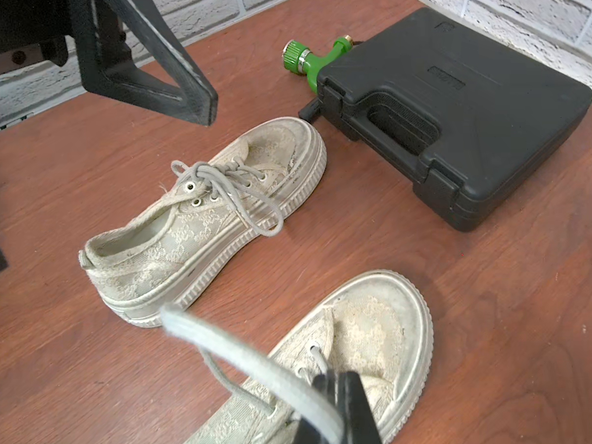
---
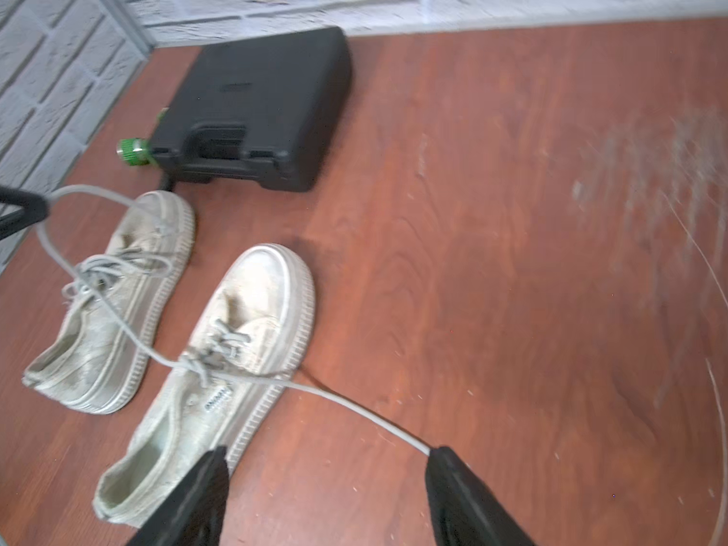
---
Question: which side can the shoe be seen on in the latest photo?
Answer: left

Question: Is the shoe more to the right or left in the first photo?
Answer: left

